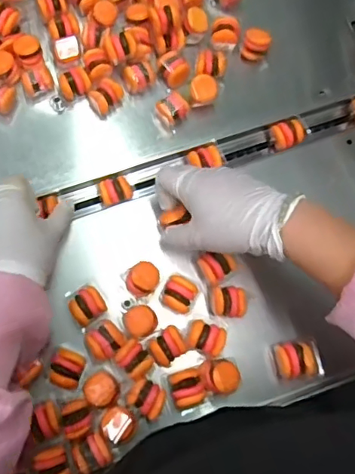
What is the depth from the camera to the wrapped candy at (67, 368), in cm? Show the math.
Edges: (73, 350), (59, 387)
Real span across the line of sight: about 3.7 cm
Span in pixels = sqrt((73 - 59)^2 + (387 - 350)^2) = 40 px
Focal length: about 500 px
Depth = focal length * real span / span in pixels = 500 * 3.7 / 40 = 46.2 cm
